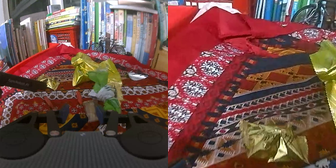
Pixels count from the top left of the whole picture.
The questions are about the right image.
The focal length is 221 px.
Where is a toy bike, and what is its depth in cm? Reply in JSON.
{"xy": [334, 14], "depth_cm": 38.0}
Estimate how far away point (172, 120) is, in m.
0.218
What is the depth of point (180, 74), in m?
0.254
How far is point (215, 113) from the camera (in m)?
0.238
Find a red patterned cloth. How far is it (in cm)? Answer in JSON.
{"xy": [208, 102], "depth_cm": 24.6}
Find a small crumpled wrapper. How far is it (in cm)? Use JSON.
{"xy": [274, 139], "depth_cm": 19.5}
